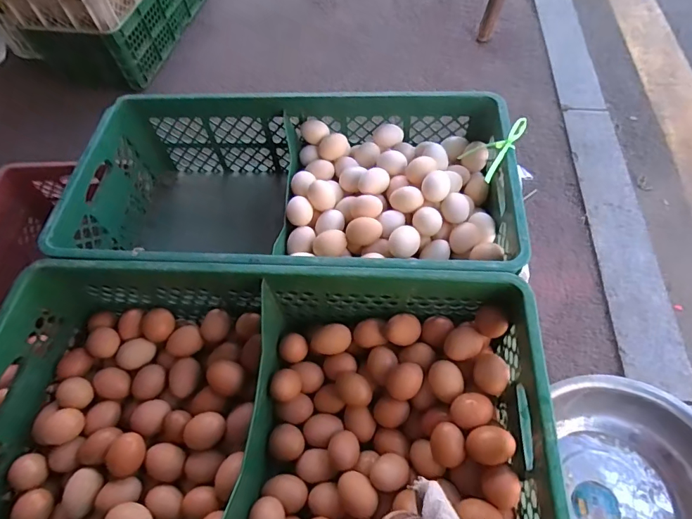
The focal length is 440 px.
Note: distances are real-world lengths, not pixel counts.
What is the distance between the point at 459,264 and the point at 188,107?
19.82 inches

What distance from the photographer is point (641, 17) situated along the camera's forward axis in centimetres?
132.3

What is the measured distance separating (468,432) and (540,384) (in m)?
0.104

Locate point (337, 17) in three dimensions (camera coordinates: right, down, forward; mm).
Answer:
(-25, -753, 1358)

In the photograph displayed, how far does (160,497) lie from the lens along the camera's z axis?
52.1 cm

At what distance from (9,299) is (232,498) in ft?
1.193

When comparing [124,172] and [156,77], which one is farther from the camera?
[156,77]

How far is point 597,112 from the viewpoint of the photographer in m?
1.095

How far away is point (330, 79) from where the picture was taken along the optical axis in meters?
1.196

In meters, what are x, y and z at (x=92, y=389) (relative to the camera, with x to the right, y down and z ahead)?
(-0.338, 0.173, 0.582)

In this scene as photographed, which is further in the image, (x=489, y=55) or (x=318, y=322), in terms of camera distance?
(x=489, y=55)

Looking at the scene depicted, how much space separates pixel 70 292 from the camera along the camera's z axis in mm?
631

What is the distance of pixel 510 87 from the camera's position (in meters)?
1.161

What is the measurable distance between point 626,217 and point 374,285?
0.700 metres

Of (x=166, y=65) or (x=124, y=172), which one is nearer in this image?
(x=124, y=172)

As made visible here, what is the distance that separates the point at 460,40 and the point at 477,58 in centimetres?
8.6

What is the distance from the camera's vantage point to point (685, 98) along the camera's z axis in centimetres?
114.8

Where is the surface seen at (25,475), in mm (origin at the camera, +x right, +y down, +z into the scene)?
(-387, 261, 528)

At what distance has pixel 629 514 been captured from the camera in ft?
2.208

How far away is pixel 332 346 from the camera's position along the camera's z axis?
602 mm

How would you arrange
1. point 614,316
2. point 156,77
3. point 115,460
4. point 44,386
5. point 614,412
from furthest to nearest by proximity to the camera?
1. point 156,77
2. point 614,316
3. point 614,412
4. point 44,386
5. point 115,460

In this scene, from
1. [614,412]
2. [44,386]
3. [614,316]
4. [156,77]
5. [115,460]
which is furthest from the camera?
[156,77]

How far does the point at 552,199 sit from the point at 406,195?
20.70 inches
